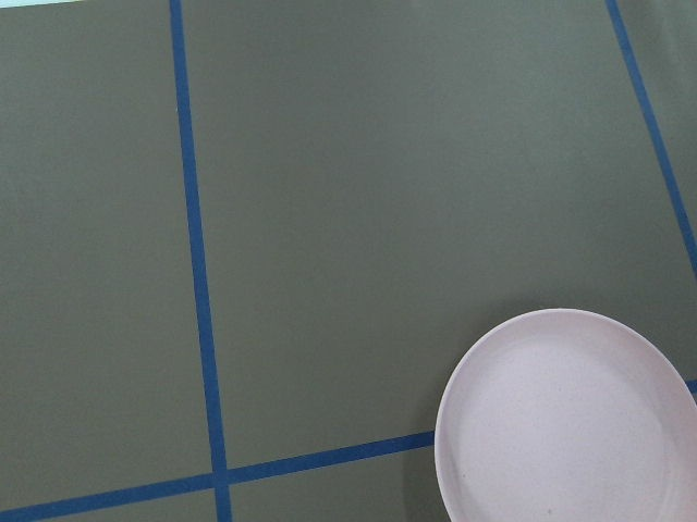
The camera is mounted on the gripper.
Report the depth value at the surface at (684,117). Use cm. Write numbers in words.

forty-five centimetres

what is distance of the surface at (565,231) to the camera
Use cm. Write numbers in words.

forty-two centimetres

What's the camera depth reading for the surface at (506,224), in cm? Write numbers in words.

forty-two centimetres

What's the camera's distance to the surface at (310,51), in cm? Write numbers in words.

forty-four centimetres

